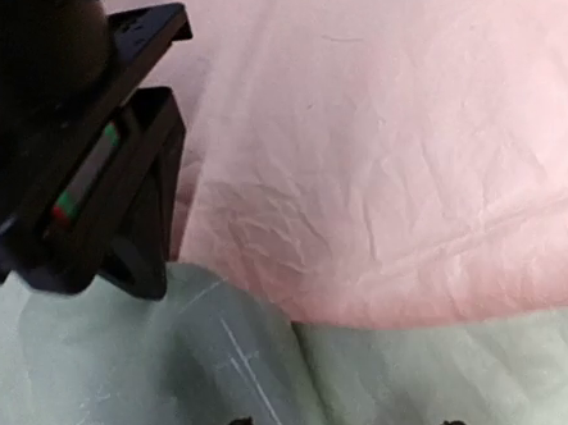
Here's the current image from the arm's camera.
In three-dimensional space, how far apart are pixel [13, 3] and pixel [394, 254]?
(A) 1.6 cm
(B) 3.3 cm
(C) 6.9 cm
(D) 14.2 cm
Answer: (D)
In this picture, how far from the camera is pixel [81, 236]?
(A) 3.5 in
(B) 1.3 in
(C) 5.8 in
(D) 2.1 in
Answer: (A)
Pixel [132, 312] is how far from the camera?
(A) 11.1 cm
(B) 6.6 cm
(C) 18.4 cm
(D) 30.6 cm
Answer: (C)
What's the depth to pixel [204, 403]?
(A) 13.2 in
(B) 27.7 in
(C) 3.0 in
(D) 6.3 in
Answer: (D)
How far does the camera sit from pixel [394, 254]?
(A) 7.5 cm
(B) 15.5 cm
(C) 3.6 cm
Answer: (B)
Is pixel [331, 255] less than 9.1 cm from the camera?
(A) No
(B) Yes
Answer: (A)
